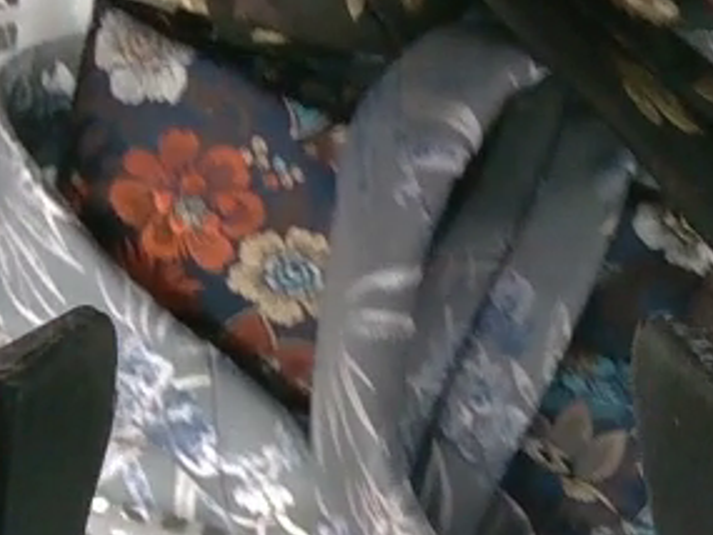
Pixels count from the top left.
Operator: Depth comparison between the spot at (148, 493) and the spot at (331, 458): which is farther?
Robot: spot at (148, 493)
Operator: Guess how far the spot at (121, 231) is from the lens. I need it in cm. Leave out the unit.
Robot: 22.9
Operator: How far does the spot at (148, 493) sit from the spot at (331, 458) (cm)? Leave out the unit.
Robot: 6.8
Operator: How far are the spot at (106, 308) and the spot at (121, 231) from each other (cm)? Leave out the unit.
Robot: 1.7
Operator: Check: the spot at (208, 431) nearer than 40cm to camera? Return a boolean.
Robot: True
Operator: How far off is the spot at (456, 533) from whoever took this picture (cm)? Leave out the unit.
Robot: 20.4
